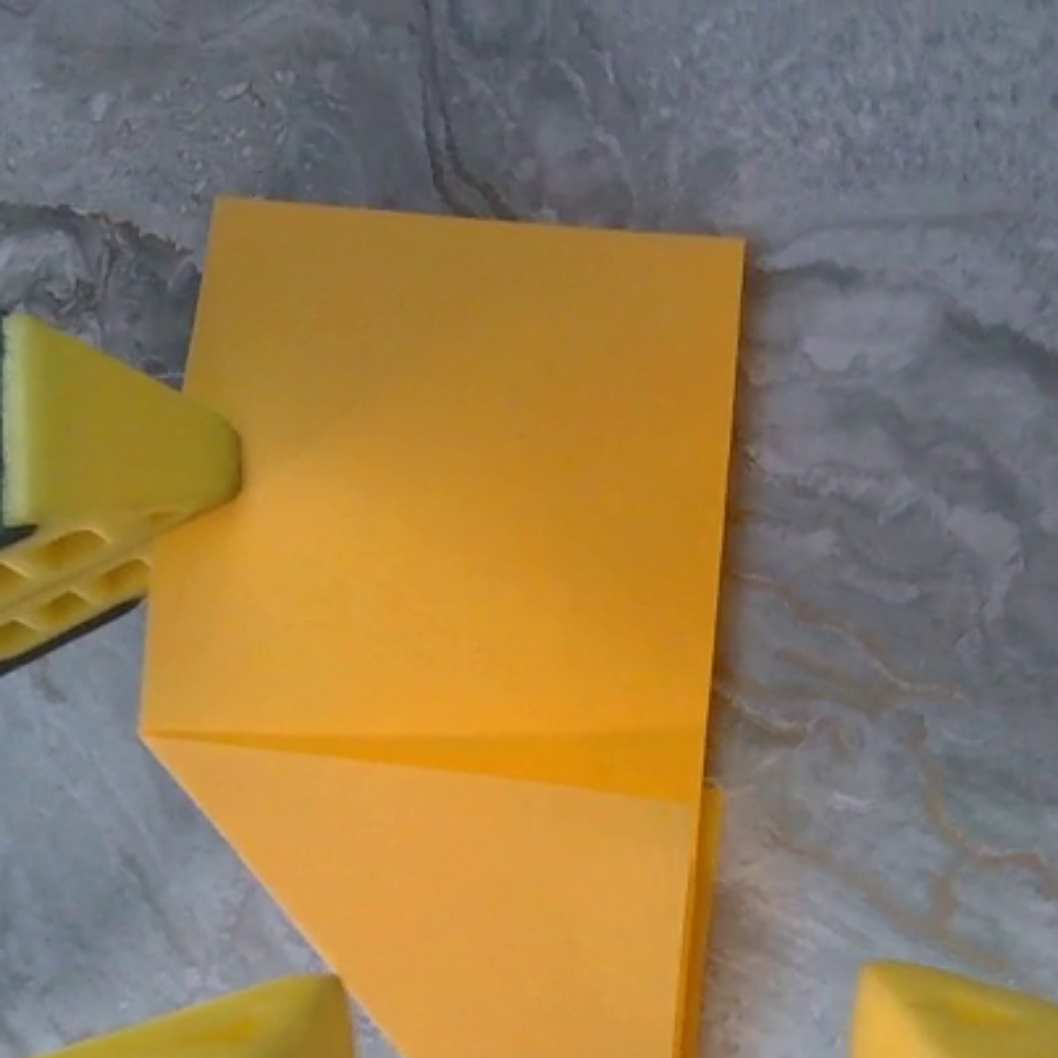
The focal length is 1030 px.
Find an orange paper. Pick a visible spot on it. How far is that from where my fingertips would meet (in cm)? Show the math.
Where the fingertips would meet: pixel (603, 1019), depth ≈ 9.3 cm
Orange paper: pixel (426, 668), depth ≈ 18.0 cm
Forward = object depth - fingertip depth = 18.0 - 9.3 = 8.7 cm
Right of the fingertips ≈ -3.0 cm
Down from the fingertips ≈ -2.9 cm
Distance = √(forward² + right² + down²) = √(8.7² + (-3.0)² + (-2.9)²) = 9.6 cm
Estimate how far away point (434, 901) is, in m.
0.18
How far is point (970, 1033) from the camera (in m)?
0.08
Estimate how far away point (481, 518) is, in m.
0.18
